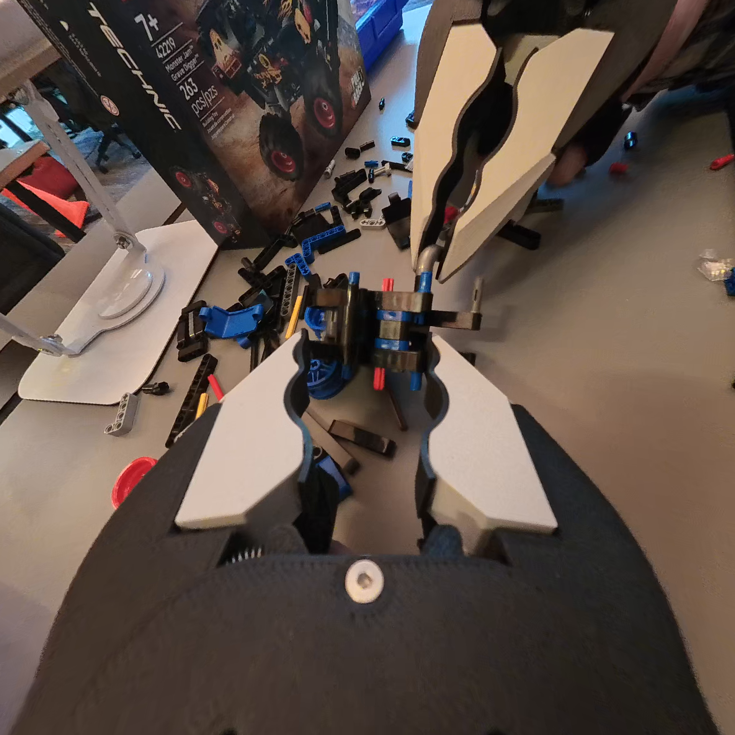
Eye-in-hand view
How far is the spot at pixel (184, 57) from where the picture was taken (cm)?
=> 19.2 centimeters.
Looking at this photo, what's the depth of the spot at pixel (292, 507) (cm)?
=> 7.1 centimeters.
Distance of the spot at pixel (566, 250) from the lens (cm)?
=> 19.4 centimeters.
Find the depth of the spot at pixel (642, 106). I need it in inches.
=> 8.0 inches.
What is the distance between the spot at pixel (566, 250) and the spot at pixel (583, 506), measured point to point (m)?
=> 0.184 meters.
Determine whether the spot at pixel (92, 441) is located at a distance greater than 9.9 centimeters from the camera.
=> Yep.
